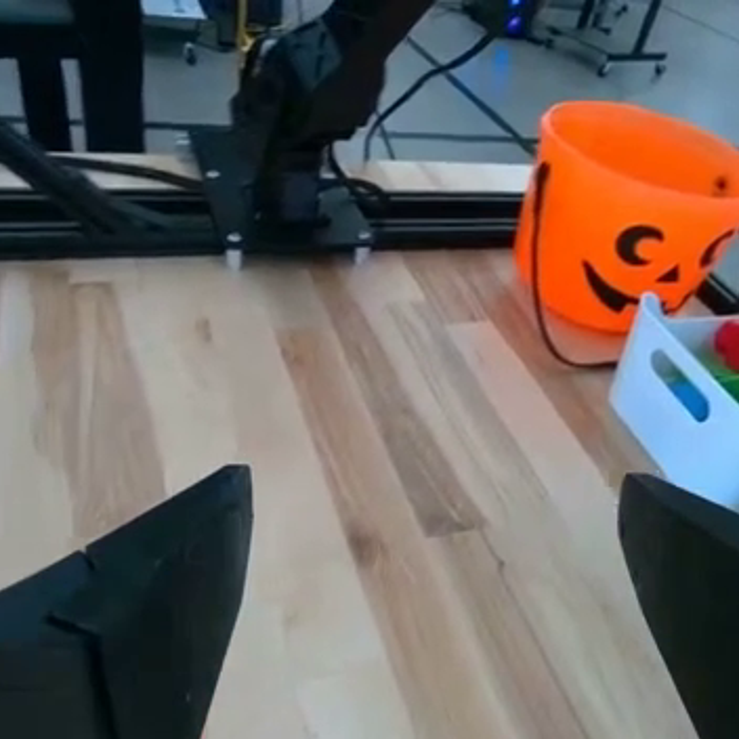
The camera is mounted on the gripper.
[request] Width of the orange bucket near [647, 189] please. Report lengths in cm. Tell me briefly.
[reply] 15 cm
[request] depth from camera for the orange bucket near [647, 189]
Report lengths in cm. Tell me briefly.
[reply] 46 cm or so.
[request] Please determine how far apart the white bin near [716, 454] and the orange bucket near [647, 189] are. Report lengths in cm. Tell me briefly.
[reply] Somewhere around 18 cm.
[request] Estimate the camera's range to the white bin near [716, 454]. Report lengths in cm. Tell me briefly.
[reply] The white bin near [716, 454] sits about 40 cm away.
